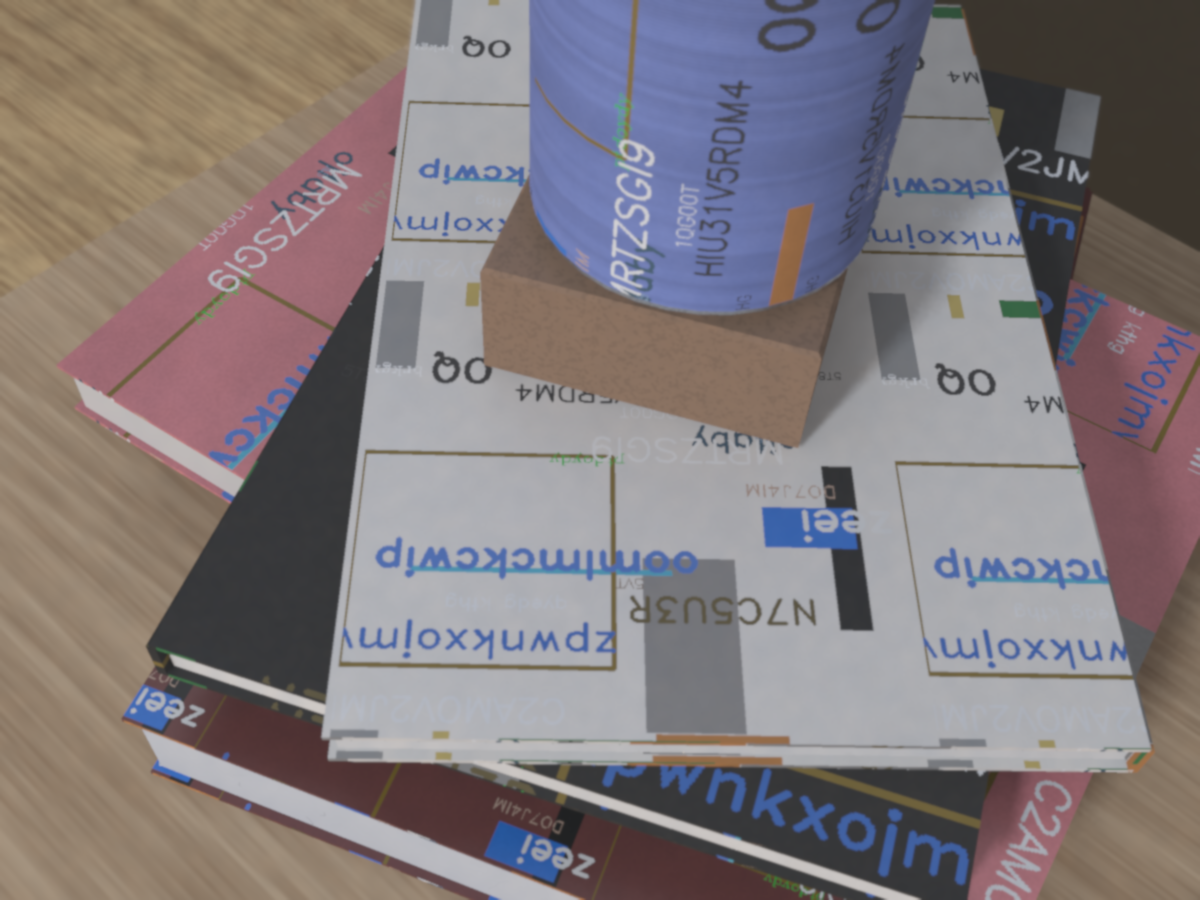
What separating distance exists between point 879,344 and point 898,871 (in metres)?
0.108

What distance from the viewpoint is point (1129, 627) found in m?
0.270

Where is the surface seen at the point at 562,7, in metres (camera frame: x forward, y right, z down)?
(0.208, -0.006, -0.067)

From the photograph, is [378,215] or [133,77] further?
[133,77]

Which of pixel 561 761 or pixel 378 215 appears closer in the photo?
pixel 561 761

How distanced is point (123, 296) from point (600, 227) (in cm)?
18.3

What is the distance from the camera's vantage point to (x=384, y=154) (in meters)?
0.342

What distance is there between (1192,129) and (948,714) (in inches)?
15.61

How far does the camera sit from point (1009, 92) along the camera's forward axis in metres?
0.348

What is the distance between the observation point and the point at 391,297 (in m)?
0.285

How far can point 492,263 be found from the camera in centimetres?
25.4

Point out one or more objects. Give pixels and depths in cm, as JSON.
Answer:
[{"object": "book", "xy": [710, 540], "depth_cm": 25.3}]

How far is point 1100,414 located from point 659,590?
0.388 feet

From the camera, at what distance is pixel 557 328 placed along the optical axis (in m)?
0.259

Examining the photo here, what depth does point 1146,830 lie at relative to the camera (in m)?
0.289

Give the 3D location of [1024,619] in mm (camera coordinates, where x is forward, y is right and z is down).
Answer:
(246, 76, 30)

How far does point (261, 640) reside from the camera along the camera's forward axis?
0.248 metres

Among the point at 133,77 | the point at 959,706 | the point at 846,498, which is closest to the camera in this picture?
the point at 959,706
